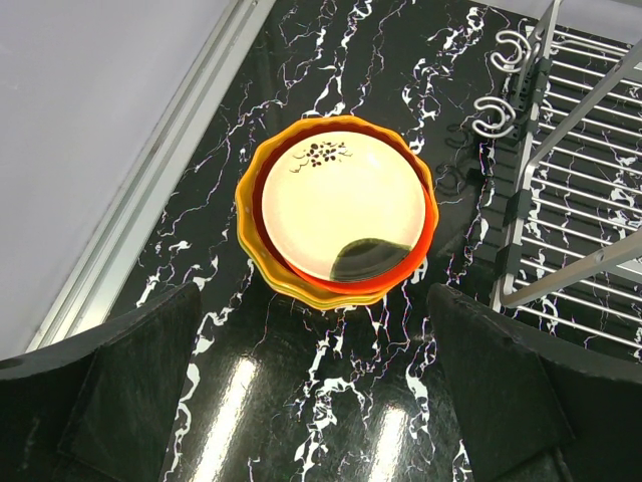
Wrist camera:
lens-to-rack at (569, 115) distance	31.2 centimeters
the rack at (569, 115) L/R of the gripper	right
